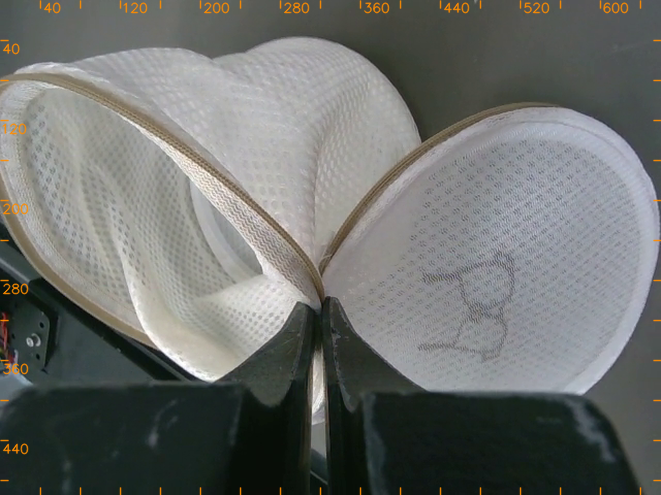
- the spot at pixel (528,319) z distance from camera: 0.18 m
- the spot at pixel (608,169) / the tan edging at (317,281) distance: 0.13 m
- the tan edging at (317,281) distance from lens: 0.13 m
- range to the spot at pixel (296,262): 0.13 m
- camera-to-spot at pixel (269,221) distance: 0.13 m
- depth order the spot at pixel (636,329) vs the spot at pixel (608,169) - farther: the spot at pixel (636,329)
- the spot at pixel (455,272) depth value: 0.17 m
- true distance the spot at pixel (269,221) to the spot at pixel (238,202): 0.01 m
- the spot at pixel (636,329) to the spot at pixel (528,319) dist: 0.07 m
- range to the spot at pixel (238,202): 0.12 m
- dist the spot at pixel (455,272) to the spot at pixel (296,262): 0.08 m
